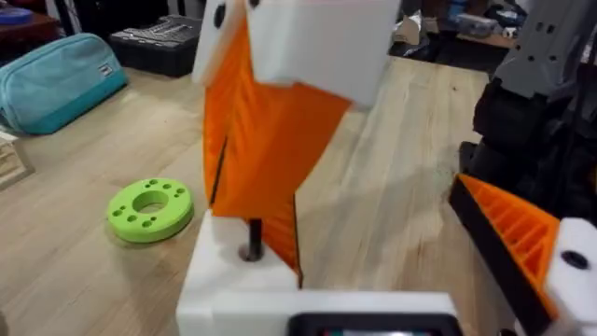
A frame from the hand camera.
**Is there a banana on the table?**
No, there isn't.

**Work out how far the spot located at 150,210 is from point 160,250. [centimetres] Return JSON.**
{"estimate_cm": 6.2}

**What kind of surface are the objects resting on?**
A light wooden tabletop

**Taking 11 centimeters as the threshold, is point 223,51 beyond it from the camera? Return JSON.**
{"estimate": true}

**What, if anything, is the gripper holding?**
The gripper does not appear to be holding anything.

